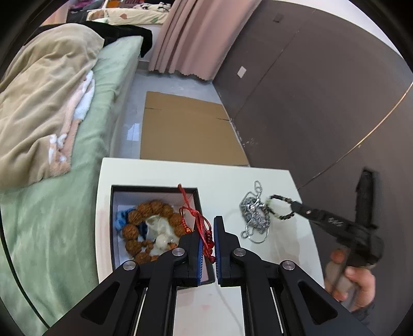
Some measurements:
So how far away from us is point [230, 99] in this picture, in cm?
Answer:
123.4cm
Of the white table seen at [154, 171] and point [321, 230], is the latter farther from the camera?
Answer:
Yes
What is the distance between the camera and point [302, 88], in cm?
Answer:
63.7cm
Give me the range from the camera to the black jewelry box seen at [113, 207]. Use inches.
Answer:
6.0in
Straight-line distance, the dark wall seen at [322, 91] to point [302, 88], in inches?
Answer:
5.2in
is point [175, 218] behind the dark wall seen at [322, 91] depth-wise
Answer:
No
